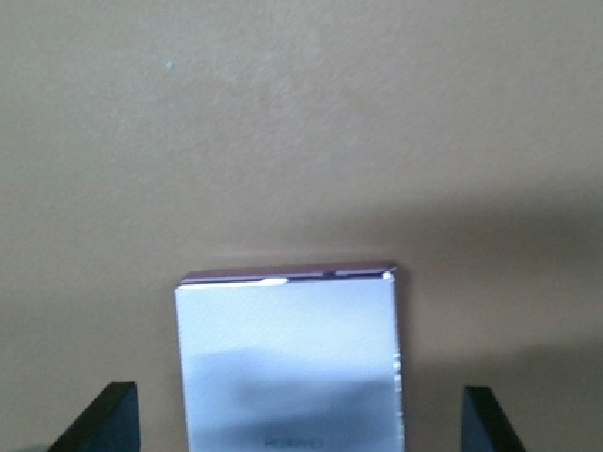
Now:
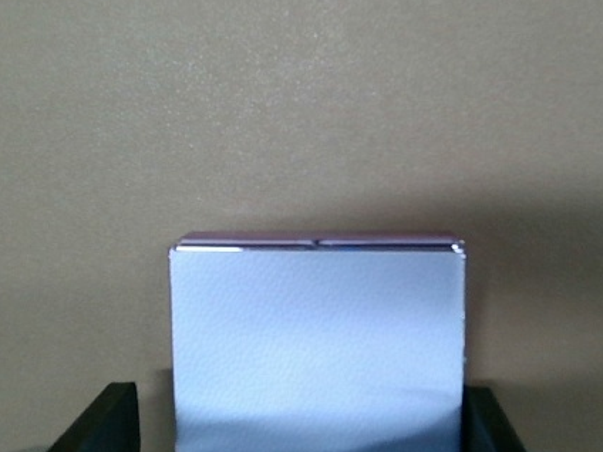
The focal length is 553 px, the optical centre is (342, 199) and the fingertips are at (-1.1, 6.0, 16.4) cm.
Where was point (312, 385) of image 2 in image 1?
[286, 383]
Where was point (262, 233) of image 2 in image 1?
[244, 270]
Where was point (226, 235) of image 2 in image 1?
[217, 273]
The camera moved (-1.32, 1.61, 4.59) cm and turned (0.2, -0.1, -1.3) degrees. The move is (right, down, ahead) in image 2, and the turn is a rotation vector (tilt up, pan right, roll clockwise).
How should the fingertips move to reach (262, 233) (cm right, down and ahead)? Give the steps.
In image 1: (244, 270)
Lens distortion: small
Corrected for the turn = (244, 270) rotated by (-0.2, 0.1, 1.3) degrees = (243, 270)
Parallax in y = 270 - 233 = 37 px
Pixels from centre = 270 - 199 = 71 px
Depth = (focal length * move down - pixels from centre * move ahead) / parallax = (553 * 1.61 - 71 * 4.59) / 37 = (890.33 - 325.89) / 37 = 564.44 / 37 = 15.3 cm
Right of the camera = (x - centre x) * depth / focal length = (262 - 342) * 15.3 / 553 = -2.2 cm
Down from the camera = (y - centre y) * depth / focal length = (233 - 199) * 15.3 / 553 = 0.9 cm
From the fingertips = (right, down, depth) - fingertips = (-2.2, 0.9, 15.3) - (-1.1, 6.0, 16.4) = (-1.1, -5.1, -1.1) cm
Is that point where the fingertips would close? no
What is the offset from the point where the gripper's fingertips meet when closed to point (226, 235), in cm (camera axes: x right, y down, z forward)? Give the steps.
In image 1: (217, 273)
Lens distortion: small
Corrected for the turn = (217, 273) rotated by (-0.2, 0.1, 1.3) degrees = (216, 272)
Parallax in y = 272 - 235 = 37 px
Pixels from centre = 272 - 199 = 73 px
Depth = (focal length * move down - pixels from centre * move ahead) / parallax = (553 * 1.61 - 73 * 4.59) / 37 = (890.33 - 335.07) / 37 = 555.26 / 37 = 15.0 cm
Right of the camera = (x - centre x) * depth / focal length = (226 - 342) * 15.0 / 553 = -3.1 cm
Down from the camera = (y - centre y) * depth / focal length = (235 - 199) * 15.0 / 553 = 1.0 cm
From the fingertips = (right, down, depth) - fingertips = (-3.1, 1.0, 15.0) - (-1.1, 6.0, 16.4) = (-2.0, -5.0, -1.4) cm
Is that point where the fingertips would close? no
